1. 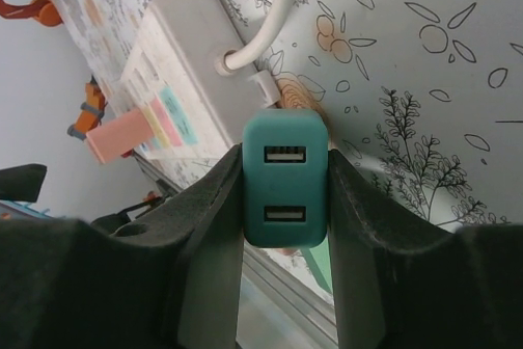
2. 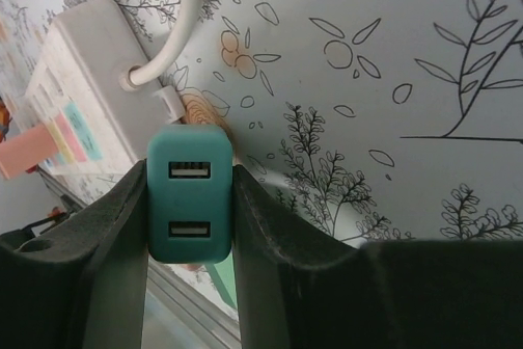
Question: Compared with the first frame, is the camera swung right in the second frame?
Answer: yes

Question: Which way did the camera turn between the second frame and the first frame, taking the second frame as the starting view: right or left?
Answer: left

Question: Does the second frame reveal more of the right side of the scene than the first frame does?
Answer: yes

